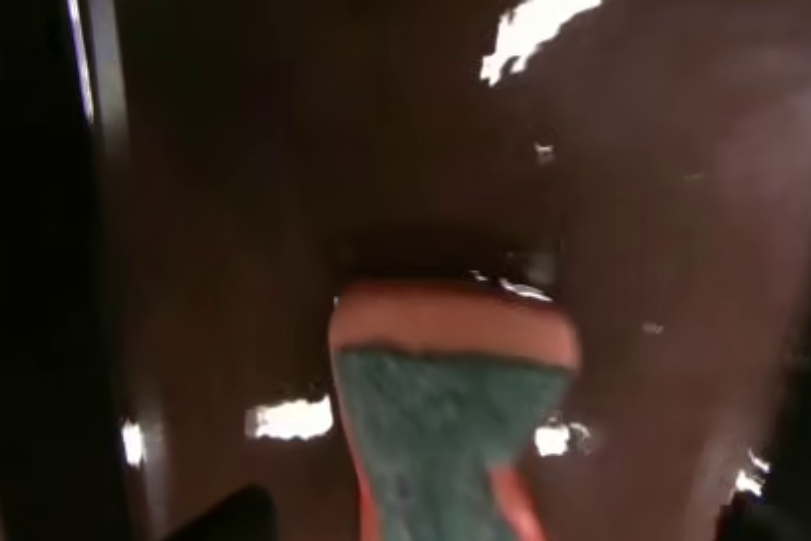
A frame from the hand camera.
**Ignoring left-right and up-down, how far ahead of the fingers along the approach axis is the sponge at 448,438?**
The sponge at 448,438 is 41 mm ahead.

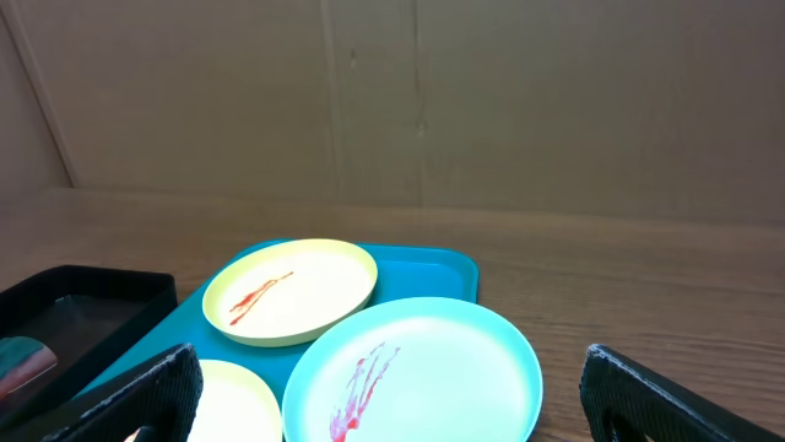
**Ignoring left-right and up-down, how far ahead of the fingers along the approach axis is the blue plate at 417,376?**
The blue plate at 417,376 is 170 mm ahead.

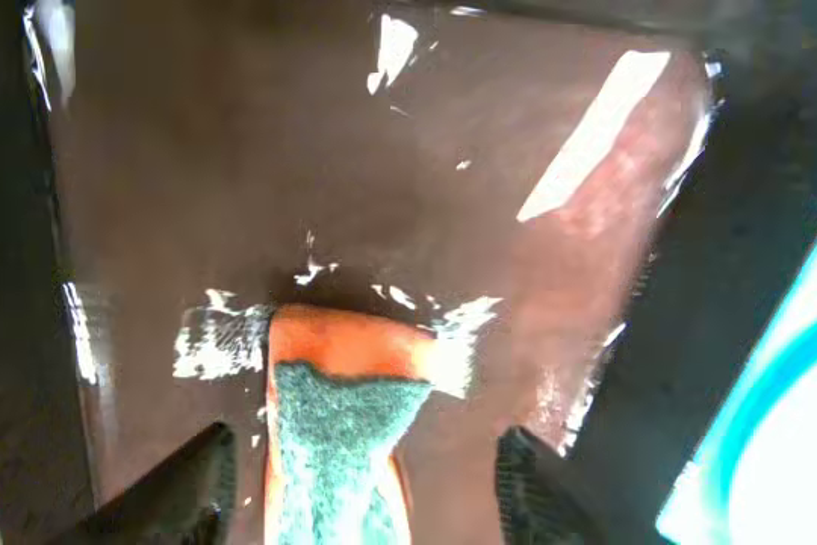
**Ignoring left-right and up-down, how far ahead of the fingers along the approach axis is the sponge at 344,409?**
The sponge at 344,409 is 30 mm ahead.

